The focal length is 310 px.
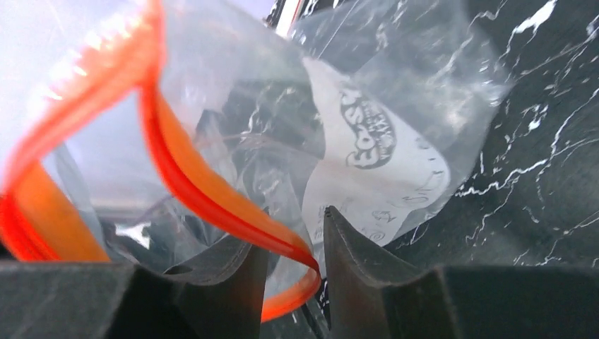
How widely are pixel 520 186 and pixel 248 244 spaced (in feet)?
0.739

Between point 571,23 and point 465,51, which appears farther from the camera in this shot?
point 465,51

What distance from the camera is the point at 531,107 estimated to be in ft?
0.754

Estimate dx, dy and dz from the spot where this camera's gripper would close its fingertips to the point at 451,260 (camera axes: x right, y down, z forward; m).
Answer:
(0.131, 0.055, 0.109)

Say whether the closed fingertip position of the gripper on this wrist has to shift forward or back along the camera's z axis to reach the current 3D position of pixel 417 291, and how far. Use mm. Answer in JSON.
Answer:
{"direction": "back", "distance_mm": 112}

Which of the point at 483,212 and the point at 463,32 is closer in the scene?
the point at 483,212

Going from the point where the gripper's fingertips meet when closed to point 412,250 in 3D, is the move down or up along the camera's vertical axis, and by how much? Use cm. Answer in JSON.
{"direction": "down", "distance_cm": 5.4}

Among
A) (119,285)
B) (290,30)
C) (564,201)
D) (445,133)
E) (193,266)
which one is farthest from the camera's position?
(290,30)

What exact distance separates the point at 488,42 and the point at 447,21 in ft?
0.158

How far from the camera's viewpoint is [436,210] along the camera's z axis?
27.4 centimetres

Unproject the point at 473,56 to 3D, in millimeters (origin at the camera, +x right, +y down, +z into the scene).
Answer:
(152, -101, 266)

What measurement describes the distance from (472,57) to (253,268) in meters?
0.273

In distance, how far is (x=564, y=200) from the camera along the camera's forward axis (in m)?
0.209

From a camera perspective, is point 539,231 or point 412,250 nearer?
point 539,231

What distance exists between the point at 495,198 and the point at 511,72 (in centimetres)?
10.2

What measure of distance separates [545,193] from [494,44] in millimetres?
129

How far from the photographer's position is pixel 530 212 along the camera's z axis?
22.2 cm

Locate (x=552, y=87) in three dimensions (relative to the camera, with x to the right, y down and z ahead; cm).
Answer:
(18.5, -6.2, 22.2)

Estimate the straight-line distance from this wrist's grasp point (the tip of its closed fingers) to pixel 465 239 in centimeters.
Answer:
17.7

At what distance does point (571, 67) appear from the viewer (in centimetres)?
21.6

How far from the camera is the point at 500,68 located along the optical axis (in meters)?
0.249

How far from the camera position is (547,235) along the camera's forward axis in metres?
0.214

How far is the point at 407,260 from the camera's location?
28.7cm

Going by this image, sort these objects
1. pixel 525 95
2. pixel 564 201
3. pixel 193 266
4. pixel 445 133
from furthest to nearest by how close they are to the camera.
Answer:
pixel 445 133
pixel 525 95
pixel 564 201
pixel 193 266

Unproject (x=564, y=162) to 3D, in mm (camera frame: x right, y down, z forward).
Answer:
(185, -7, 212)

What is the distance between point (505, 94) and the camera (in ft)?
0.801
